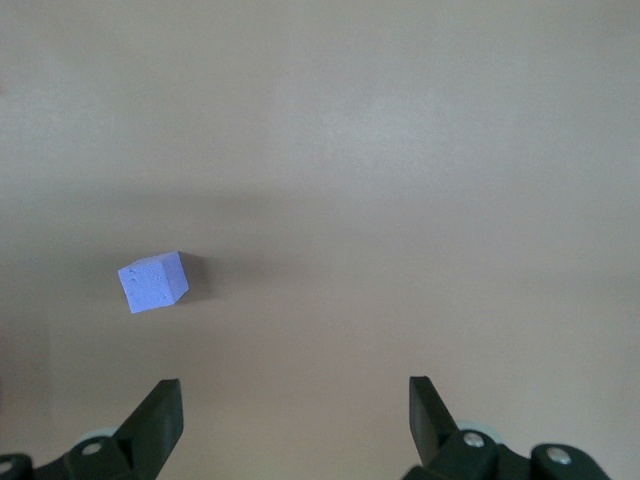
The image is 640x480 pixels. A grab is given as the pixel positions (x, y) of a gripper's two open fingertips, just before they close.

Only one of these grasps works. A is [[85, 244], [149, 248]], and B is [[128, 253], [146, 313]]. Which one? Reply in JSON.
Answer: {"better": "B", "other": "finger_hits_object"}

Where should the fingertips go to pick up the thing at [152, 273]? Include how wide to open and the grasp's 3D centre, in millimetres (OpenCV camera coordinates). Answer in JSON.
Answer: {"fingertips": [[127, 261], [185, 297]], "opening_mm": 90, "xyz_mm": [-226, 52, 524]}

